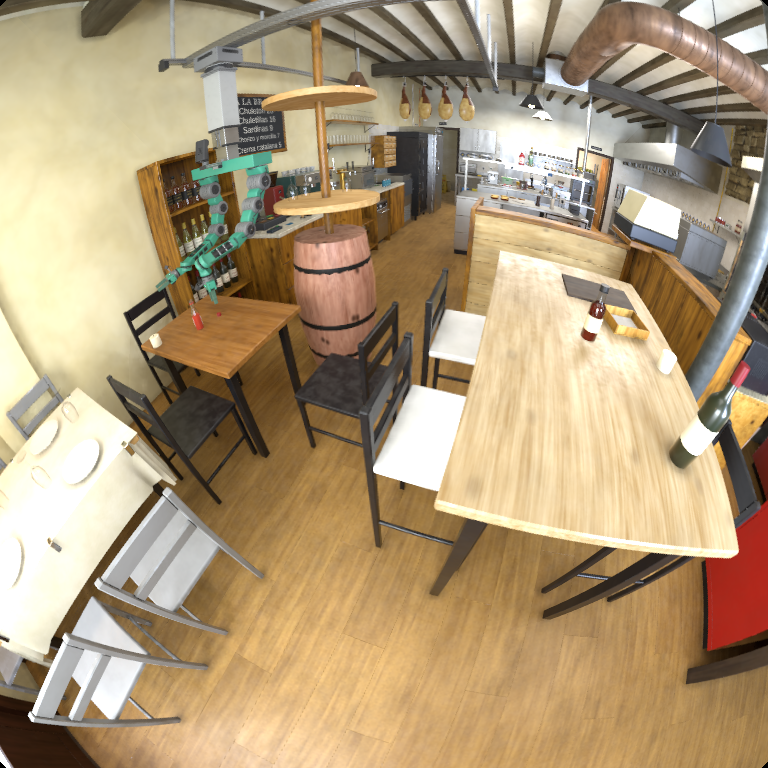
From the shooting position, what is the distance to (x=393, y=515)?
1593mm

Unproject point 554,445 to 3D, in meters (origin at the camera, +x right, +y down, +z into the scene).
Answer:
(0.368, 0.133, 0.626)

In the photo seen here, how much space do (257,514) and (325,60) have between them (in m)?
5.05

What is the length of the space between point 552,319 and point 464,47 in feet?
16.75

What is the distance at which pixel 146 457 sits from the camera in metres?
1.10

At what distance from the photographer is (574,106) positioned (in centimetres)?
480.7

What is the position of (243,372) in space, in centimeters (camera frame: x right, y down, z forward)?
(-115.0, -9.4, 248.9)

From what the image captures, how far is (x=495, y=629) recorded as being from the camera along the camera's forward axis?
111.1 centimetres

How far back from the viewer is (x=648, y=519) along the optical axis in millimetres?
464

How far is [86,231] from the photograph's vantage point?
131.7cm

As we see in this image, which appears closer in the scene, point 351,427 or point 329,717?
point 329,717

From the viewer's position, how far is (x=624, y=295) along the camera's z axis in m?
1.19

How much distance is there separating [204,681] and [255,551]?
2.508 feet

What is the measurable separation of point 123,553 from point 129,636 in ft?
1.79

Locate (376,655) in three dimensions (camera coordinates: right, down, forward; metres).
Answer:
(-0.032, 1.170, 1.058)

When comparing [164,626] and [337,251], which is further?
[337,251]

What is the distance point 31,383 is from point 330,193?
2265 millimetres

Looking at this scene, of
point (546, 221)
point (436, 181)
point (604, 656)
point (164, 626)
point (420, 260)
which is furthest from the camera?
point (436, 181)

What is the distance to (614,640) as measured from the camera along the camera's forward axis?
936 millimetres

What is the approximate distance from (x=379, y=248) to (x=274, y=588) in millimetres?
4509

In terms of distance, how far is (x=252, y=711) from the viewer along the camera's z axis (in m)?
0.80

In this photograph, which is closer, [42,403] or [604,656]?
[604,656]

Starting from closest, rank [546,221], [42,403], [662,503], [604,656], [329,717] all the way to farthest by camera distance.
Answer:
[662,503] < [329,717] < [604,656] < [42,403] < [546,221]
